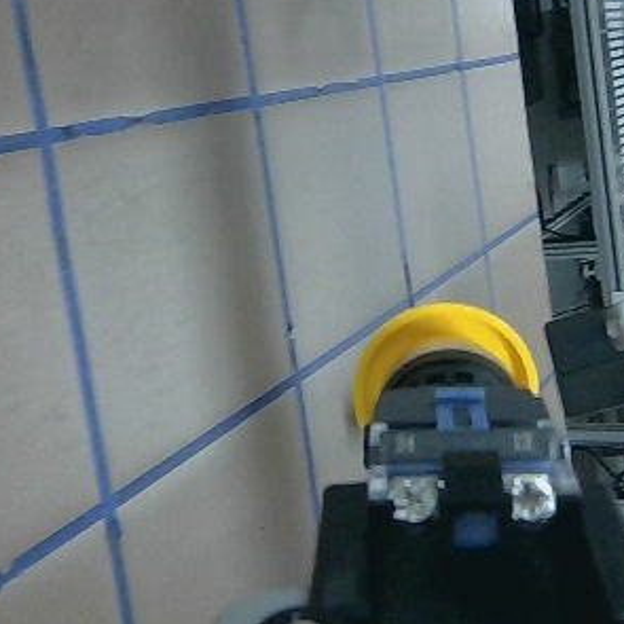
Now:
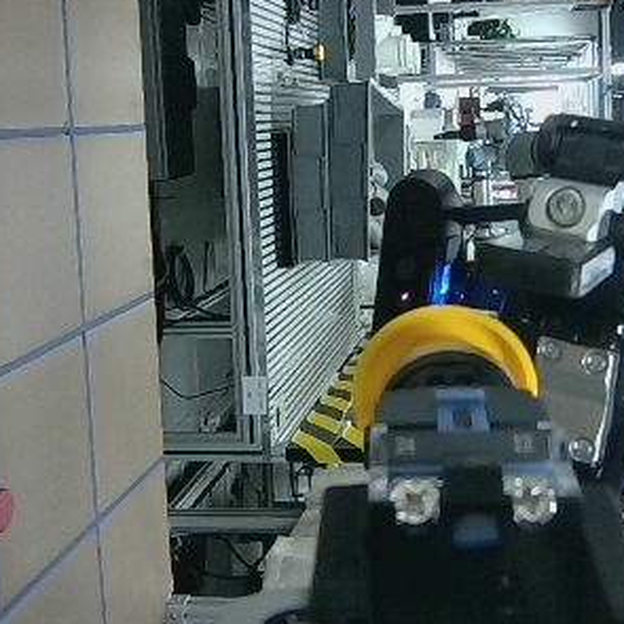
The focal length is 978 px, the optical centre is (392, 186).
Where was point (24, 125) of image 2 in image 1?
[424, 66]
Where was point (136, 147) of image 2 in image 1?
[513, 75]
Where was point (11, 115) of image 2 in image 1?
[414, 57]
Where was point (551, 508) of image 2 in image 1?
moved
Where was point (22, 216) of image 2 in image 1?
[430, 149]
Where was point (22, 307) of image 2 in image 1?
[437, 232]
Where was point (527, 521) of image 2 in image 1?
moved
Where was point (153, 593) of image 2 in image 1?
hidden
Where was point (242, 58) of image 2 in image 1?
out of view
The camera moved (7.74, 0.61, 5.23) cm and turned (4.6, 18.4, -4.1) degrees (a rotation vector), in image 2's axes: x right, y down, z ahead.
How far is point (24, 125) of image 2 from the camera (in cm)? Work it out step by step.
Match in image 1: (424, 66)
Lens distortion: small
Without the rotation = (424, 66) rotated by (-4.6, -18.4, 4.1) degrees = (109, 134)
Parallax in x = 109 - 24 = 85 px
Pixels from centre = 109 - 392 = -283 px
Depth = (focal length × move right - pixels from centre × move ahead) / parallax = (978 × 7.74 - (-283) × 5.23) / 85 = (7569.72 - (-1480.09)) / 85 = 9049.81 / 85 = 106.5 cm
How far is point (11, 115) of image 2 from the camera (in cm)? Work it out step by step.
Match in image 1: (414, 57)
Lens distortion: small
Without the rotation = (414, 57) rotated by (-4.6, -18.4, 4.1) degrees = (99, 123)
Parallax in x = 99 - 11 = 88 px
Pixels from centre = 99 - 392 = -293 px
Depth = (focal length × move right - pixels from centre × move ahead) / parallax = (978 × 7.74 - (-293) × 5.23) / 88 = (7569.72 - (-1532.39)) / 88 = 9102.11 / 88 = 103.4 cm
